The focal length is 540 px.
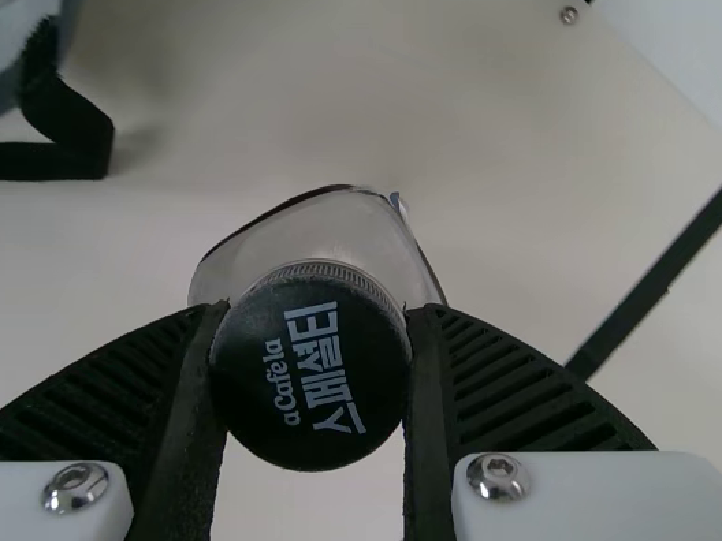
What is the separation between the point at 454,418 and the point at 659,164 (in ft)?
1.181

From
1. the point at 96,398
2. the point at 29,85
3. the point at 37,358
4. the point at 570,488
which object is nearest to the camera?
the point at 570,488

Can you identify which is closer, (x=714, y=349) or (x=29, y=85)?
(x=29, y=85)

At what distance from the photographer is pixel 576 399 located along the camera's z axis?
82 mm

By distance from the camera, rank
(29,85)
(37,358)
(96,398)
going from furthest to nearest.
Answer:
1. (37,358)
2. (29,85)
3. (96,398)

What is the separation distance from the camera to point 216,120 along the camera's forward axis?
1.119 feet

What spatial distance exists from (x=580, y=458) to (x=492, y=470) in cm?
1.1

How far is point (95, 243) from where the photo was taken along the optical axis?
321 mm

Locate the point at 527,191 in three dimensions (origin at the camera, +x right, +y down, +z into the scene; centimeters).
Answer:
(11.0, -5.2, 35.6)

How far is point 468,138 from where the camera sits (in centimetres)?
35.8

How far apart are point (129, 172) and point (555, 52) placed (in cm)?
29.6

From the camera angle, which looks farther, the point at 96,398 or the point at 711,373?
the point at 711,373

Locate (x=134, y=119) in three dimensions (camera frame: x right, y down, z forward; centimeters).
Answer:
(-14.2, -9.5, 33.6)

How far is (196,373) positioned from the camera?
94 millimetres

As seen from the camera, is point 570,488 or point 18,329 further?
point 18,329

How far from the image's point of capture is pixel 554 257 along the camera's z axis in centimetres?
35.1

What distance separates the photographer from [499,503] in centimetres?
6.0

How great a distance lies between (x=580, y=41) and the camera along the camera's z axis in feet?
1.243

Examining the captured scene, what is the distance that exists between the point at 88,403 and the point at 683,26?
40.4cm

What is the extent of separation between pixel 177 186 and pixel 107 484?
29.3cm

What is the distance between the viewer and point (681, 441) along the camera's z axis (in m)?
0.342

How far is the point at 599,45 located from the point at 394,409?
0.372 metres

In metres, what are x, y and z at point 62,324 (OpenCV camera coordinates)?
(-0.176, 0.032, 0.312)
